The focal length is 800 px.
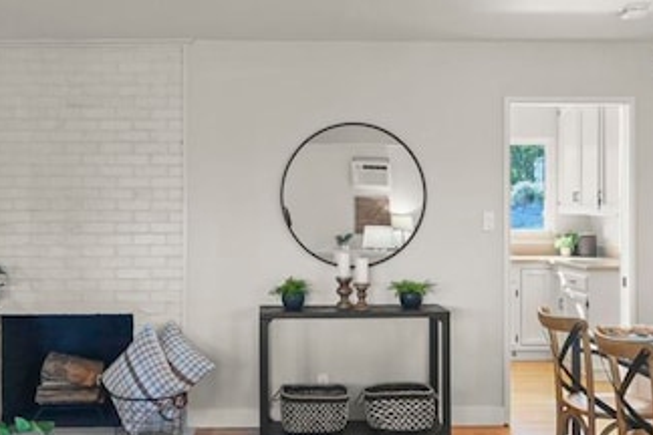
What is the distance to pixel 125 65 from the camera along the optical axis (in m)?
5.08

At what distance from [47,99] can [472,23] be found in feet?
8.86

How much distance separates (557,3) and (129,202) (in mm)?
2808

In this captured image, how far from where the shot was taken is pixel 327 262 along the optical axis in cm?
523

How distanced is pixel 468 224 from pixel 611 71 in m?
1.38

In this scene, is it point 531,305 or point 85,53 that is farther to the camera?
point 531,305

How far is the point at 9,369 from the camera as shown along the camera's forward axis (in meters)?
5.05

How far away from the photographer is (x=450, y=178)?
208 inches

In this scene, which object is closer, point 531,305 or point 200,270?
point 200,270

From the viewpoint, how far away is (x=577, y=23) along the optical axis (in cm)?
471

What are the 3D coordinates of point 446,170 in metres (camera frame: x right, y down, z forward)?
(0.78, -0.31, 5.28)

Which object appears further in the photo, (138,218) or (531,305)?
(531,305)

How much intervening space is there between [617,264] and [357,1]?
3.61m

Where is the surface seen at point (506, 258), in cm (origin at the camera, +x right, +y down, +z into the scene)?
(117, 27, 531)

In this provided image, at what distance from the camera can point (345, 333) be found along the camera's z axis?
528 cm

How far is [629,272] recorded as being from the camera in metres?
5.41

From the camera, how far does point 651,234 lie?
542cm

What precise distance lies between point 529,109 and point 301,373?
3.82 metres

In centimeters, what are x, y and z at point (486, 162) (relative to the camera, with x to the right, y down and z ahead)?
(104, -37, 531)

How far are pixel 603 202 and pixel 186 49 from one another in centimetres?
385

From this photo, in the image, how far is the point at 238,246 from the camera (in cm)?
517
